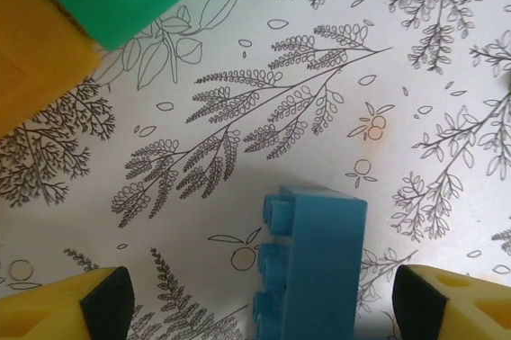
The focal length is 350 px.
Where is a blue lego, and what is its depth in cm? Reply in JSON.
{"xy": [303, 311], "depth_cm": 9.0}
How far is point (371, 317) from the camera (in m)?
0.12
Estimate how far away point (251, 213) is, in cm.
12.0
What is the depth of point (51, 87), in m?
0.09
